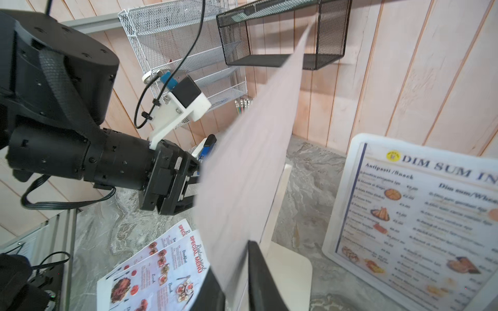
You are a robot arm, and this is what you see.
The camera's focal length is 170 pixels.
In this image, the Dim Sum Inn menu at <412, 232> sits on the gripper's right.
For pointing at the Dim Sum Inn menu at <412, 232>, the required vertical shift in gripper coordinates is down.
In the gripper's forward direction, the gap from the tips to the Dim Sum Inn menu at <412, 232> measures 10.2 cm.
